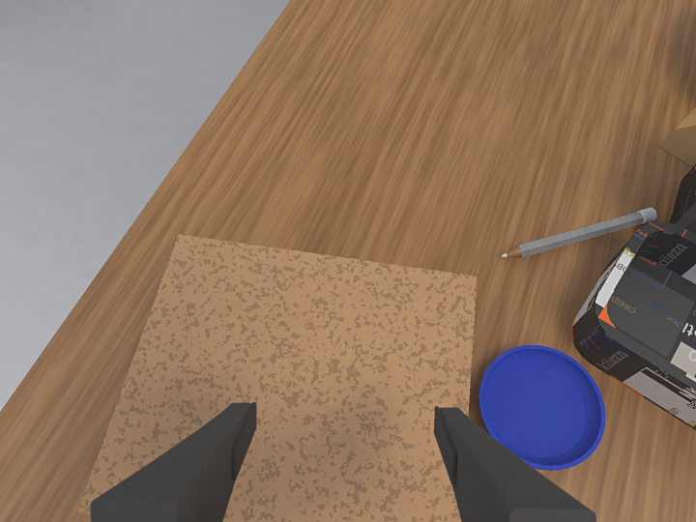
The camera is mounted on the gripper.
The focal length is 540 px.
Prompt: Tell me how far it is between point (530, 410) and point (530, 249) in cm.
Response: 8

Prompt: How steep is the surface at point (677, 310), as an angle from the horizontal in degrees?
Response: 0

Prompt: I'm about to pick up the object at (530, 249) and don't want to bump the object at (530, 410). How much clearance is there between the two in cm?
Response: 5

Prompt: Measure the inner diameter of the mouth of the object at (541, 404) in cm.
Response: 5

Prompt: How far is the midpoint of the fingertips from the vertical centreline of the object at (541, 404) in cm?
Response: 9

